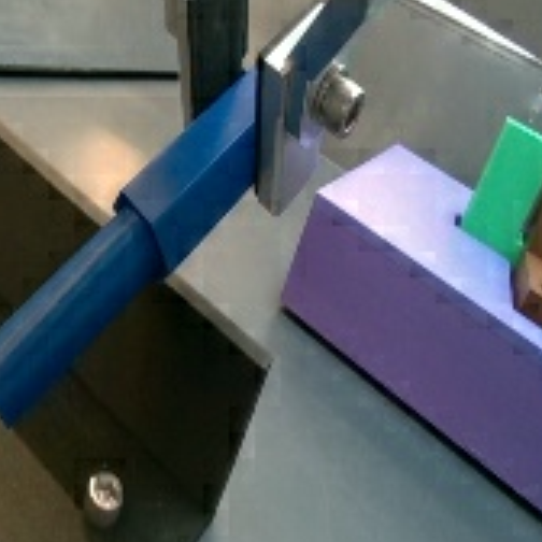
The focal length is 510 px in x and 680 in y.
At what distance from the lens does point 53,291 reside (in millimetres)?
110

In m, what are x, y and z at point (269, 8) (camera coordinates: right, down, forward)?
(-0.002, -0.220, 0.555)

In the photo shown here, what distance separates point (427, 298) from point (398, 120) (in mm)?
318

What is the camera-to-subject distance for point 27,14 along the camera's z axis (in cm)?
35.9

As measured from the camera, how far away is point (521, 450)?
0.24 meters

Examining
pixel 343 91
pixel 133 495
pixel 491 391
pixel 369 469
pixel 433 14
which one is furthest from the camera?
pixel 433 14

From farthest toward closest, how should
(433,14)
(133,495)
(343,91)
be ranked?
(433,14)
(133,495)
(343,91)

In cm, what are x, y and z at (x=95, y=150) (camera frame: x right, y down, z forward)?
(-11.5, -6.0, 31.9)

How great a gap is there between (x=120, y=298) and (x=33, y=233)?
62 millimetres

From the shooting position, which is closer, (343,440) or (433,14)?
(343,440)

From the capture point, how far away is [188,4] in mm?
126

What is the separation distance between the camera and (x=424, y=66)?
20.34 inches

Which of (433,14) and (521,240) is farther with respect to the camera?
(433,14)

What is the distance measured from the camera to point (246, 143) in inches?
5.24

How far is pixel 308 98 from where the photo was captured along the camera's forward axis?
118 millimetres

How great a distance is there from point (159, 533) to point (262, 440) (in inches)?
2.53

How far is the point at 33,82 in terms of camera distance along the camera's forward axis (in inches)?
13.94

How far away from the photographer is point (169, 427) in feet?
0.50

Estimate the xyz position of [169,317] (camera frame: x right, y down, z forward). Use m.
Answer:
(-0.030, 0.010, 0.145)

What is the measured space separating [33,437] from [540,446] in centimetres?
20.9

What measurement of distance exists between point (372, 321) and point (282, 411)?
65mm

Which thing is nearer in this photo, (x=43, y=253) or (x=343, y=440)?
(x=43, y=253)

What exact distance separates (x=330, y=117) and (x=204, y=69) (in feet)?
0.13
